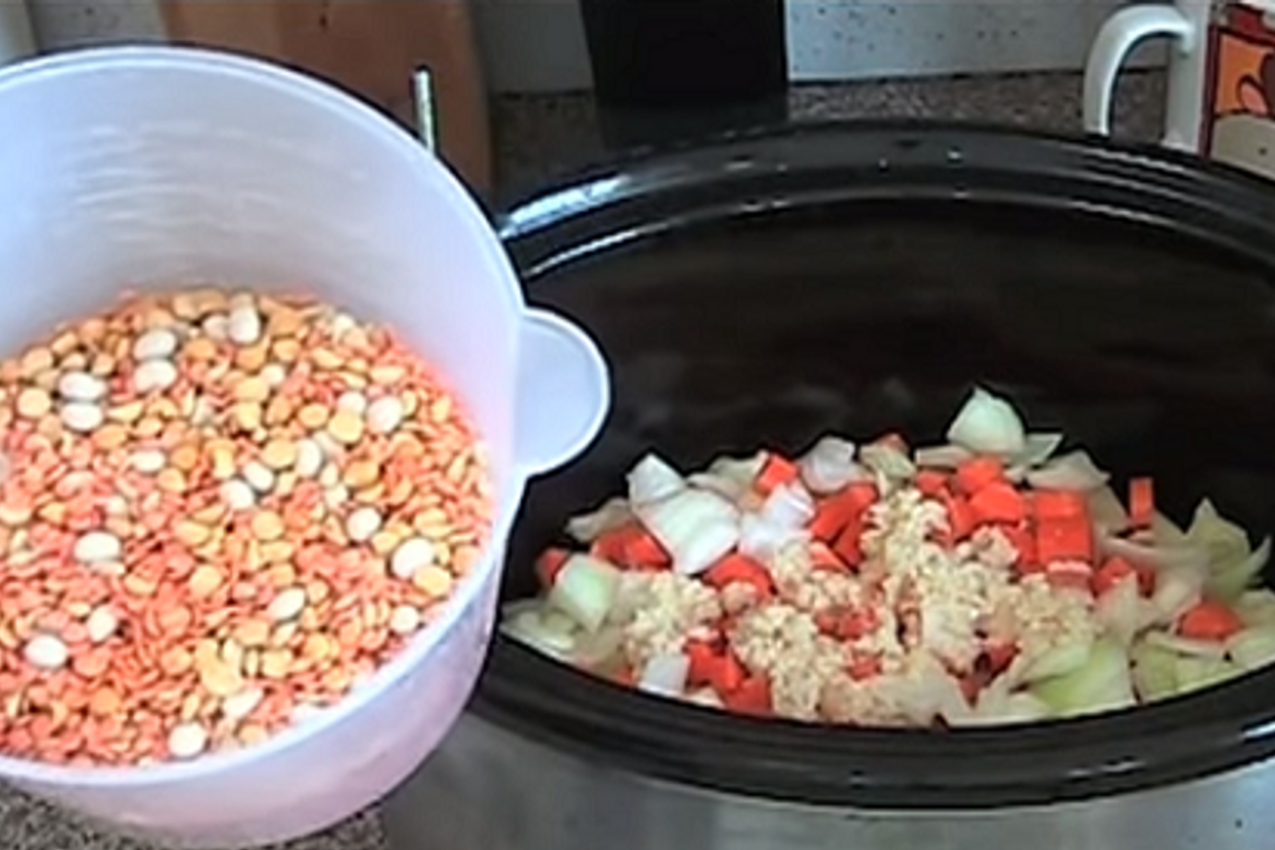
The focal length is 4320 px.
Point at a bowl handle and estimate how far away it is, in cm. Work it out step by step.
Pixel: (557, 392)
Opposite edges: (553, 468), (560, 317)
Size in the image = sqrt((560 - 553)^2 + (468 - 317)^2) = 151 px
Actual size ≈ 3.7 cm
Distance from the camera = focal length * actual size / size in the image = 4320 * 3.7 / 151 = 105.9 cm
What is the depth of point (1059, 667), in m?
1.22
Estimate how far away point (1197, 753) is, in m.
1.09
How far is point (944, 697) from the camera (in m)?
1.21
